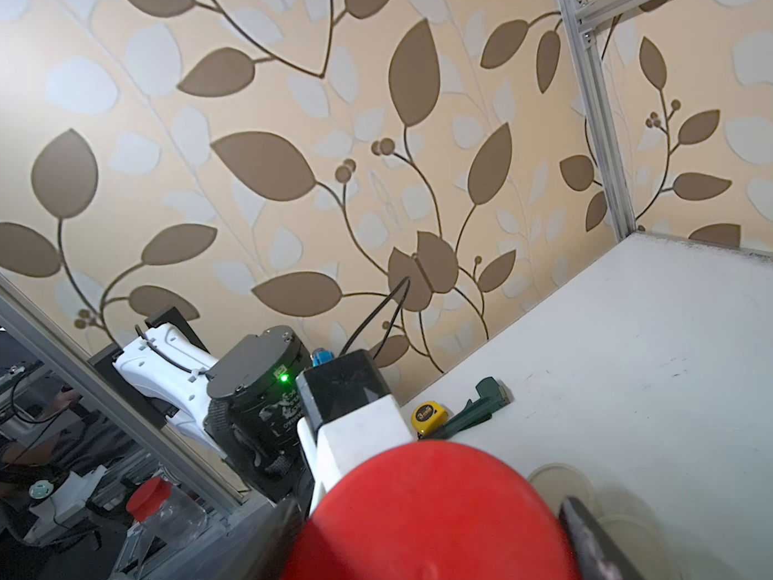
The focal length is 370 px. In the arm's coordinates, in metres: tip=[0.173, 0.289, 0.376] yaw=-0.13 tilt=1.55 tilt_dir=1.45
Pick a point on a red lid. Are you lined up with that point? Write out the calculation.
Red lid: at (433, 557)
Where the gripper would land if lowered straight down: (427, 521)
Error right in the image ≈ 0.006 m
Error up in the image ≈ -0.014 m
Image right, in the arm's axes = (cos(yaw), sin(yaw)) = (cos(-0.13), sin(-0.13)) = (0.992, -0.130)
Image up, in the arm's axes = (-sin(yaw), cos(yaw)) = (0.130, 0.992)
Move = error right × image right + error up × image up = 0.006 × (0.992, -0.130) + (-0.014) × (0.130, 0.992) = (0.004, -0.015) m
Goal = tip + move = (0.173, 0.289) + (0.004, -0.015) = (0.177, 0.274) m
Length of the move = √(0.004² + (-0.015)²) = 0.016 m
Lined up (within 0.02 m)? 0.016 < 0.02, so yes
